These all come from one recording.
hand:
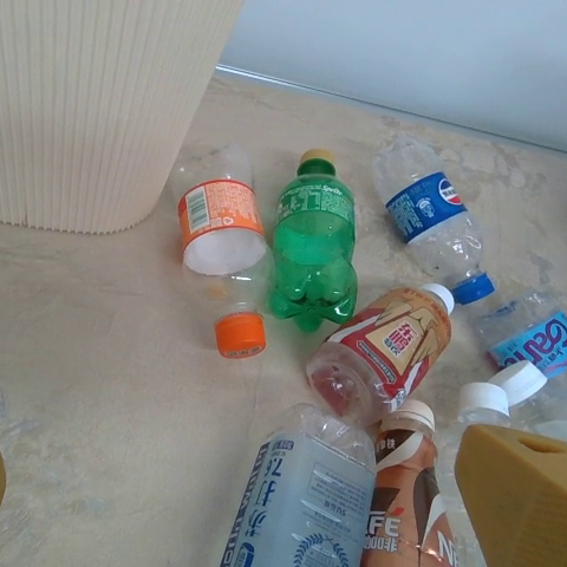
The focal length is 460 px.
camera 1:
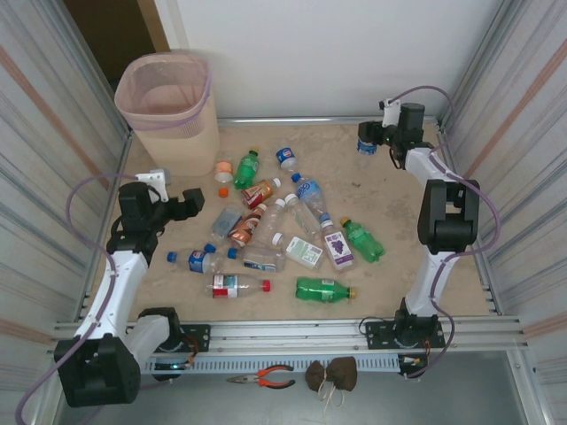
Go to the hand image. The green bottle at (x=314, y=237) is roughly 6.0 cm across.
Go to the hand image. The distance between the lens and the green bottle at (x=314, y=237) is 32.8 cm.
